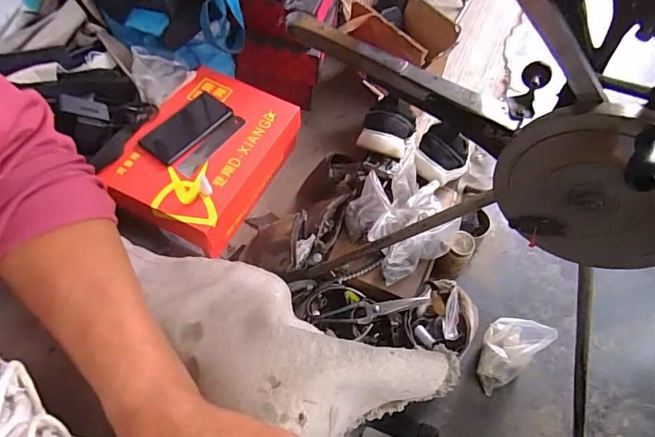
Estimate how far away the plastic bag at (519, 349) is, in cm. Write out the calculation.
Edges: (484, 394), (554, 328)
Physical size ~ 15.0 cm
Apparent size = sqrt((554 - 484)**2 + (394 - 328)**2) = 96 px
Focal length ~ 440 px
Distance = focal length * physical size / apparent size = 440 * 15.0 / 96 = 68.8 cm
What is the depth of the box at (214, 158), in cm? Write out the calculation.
Edges: (243, 83), (148, 222)
Physical size ~ 30.3 cm
Apparent size = sqrt((243 - 148)**2 + (222 - 83)**2) = 168 px
Distance = focal length * physical size / apparent size = 440 * 30.3 / 168 = 79.4 cm
